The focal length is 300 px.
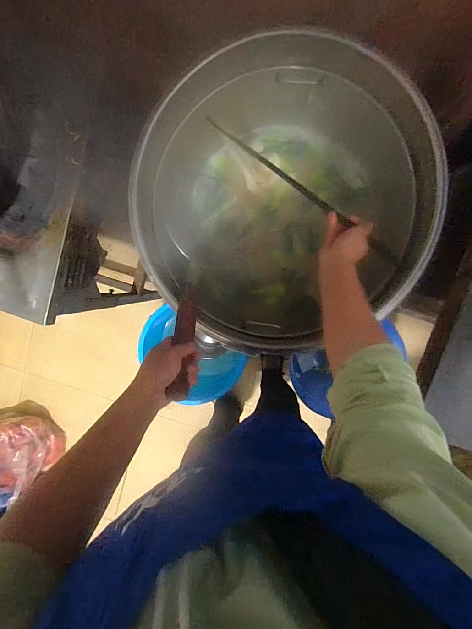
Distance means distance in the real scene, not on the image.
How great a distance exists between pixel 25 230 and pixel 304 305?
24.81 inches

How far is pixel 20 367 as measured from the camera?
1525mm

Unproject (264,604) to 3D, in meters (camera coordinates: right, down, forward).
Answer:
(0.018, 0.176, 0.185)

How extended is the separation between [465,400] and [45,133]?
1.212m

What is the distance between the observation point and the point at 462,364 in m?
0.838

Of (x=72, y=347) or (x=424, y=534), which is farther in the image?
(x=72, y=347)

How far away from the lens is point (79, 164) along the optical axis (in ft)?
1.945

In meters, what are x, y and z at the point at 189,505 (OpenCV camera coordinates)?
(-0.040, 0.165, 0.265)

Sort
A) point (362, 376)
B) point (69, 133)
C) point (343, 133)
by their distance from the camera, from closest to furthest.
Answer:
point (362, 376), point (69, 133), point (343, 133)

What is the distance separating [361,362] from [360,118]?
574 mm

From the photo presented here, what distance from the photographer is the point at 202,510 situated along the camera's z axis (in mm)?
264

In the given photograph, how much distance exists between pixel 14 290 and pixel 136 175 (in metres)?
0.374

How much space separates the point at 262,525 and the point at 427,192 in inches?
21.40

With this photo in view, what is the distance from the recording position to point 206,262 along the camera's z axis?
2.575ft

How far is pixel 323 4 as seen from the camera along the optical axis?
1.835 feet

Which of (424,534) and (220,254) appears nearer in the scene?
(424,534)

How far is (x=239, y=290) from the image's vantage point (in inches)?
31.65

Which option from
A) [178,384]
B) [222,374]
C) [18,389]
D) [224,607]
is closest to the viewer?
[224,607]

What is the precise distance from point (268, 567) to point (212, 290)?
2.110 ft

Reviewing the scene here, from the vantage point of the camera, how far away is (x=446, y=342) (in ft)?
1.515

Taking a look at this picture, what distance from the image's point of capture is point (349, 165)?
72.3cm

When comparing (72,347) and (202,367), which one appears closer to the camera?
(202,367)

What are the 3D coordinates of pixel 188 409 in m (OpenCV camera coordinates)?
(-0.224, 0.447, 1.435)
